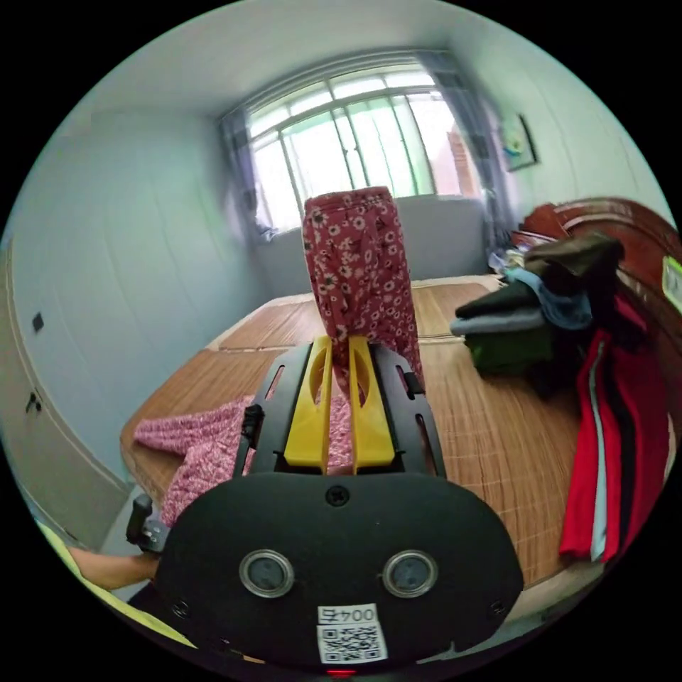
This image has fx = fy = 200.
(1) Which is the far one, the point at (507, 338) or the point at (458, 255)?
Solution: the point at (458, 255)
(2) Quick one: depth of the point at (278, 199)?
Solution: 1.93 metres
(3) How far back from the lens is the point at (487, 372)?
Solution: 0.51 metres
